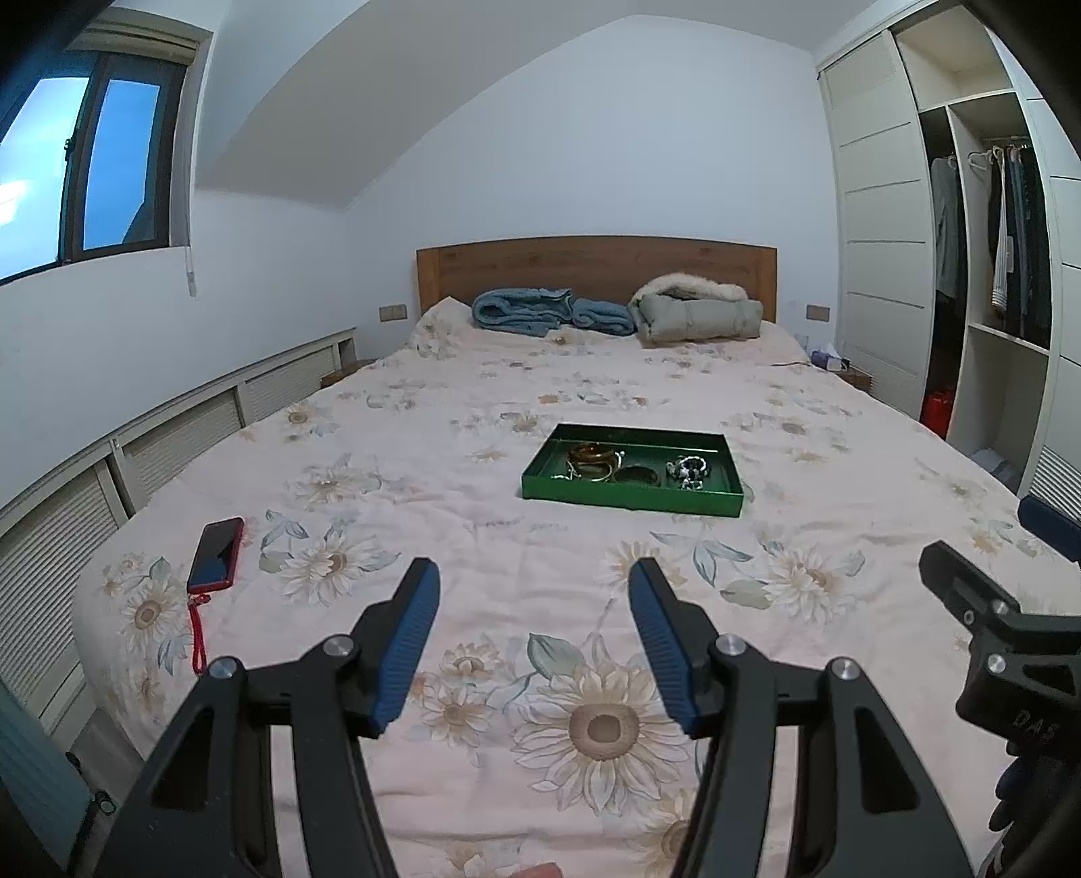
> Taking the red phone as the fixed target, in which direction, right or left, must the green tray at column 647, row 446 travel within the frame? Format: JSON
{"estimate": "left"}
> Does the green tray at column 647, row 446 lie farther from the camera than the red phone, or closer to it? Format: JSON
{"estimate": "farther"}
